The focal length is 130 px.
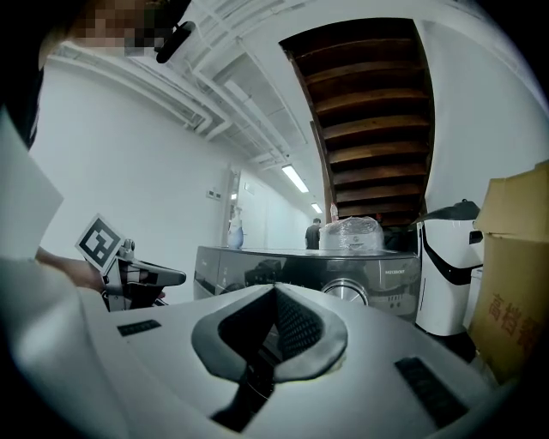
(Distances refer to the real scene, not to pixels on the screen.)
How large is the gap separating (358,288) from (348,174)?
62.57 inches

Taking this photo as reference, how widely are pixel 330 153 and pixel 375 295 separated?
5.010ft

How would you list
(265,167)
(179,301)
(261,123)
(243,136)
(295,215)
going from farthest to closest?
(295,215)
(265,167)
(243,136)
(261,123)
(179,301)

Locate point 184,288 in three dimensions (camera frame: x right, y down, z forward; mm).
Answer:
(-988, 752, 1160)

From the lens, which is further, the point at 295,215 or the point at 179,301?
the point at 295,215

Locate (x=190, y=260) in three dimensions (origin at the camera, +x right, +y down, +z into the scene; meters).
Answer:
(-0.945, 0.451, 1.278)

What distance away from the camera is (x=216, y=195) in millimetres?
1635

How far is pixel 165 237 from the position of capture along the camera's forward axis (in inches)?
41.79

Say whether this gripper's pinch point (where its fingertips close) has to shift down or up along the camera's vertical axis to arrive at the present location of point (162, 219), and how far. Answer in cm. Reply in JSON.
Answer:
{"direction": "up", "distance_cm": 5.6}

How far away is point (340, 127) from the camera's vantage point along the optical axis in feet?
3.44

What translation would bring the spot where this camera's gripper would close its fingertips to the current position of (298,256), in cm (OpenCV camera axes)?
(4.4, 0.2, 8.4)

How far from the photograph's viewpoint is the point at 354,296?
124mm

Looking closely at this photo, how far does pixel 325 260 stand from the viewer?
169 millimetres

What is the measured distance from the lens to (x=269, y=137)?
1.66 m

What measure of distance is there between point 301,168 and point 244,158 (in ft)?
4.01

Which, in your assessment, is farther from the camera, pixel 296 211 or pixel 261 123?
pixel 296 211

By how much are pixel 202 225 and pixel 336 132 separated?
1801mm

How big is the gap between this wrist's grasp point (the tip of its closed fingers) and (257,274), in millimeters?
125

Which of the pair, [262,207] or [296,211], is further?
[296,211]

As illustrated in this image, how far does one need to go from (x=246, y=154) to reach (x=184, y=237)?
5.518ft

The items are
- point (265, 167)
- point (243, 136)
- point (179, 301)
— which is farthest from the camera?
point (265, 167)

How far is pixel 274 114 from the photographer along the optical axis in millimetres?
1461

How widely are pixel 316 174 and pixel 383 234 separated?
227.3 cm

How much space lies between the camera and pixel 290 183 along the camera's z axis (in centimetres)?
341.1

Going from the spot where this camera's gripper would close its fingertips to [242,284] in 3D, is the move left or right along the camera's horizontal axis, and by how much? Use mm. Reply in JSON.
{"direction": "left", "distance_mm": 57}

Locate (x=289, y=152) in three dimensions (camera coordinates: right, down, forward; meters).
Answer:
(0.244, -1.127, 1.990)

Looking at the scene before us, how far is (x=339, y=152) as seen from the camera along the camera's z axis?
1.24m
